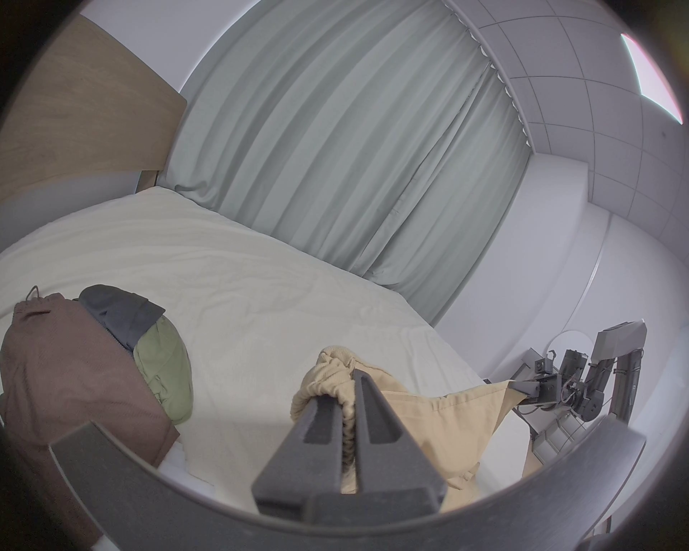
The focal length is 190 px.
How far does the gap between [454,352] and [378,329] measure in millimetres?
691

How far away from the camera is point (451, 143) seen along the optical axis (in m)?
1.118

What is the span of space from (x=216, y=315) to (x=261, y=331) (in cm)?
10.6

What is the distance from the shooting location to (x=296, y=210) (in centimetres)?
107.6

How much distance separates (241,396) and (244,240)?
0.711 m

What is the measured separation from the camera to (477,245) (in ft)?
5.685

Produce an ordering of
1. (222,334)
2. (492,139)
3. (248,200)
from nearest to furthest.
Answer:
(222,334) < (248,200) < (492,139)

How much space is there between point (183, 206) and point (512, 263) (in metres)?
2.705

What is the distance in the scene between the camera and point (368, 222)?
1291 mm

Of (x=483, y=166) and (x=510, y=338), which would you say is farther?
(x=510, y=338)

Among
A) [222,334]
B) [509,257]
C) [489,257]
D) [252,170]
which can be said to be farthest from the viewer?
[489,257]

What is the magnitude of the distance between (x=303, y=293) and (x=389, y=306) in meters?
0.647

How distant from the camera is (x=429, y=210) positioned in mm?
1359

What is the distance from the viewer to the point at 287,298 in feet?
1.918

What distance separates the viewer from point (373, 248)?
135.5cm

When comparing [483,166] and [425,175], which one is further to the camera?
[483,166]

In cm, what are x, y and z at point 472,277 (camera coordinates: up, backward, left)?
(-1.5, -187.0, -145.8)

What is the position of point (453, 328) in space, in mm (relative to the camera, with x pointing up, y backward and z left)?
(-596, -1885, -1228)

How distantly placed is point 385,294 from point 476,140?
1562mm

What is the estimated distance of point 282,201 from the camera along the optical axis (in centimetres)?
101.7

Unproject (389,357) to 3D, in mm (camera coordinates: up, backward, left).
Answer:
(-277, -597, -154)

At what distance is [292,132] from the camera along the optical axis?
2.769ft

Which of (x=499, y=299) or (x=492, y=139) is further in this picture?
(x=499, y=299)
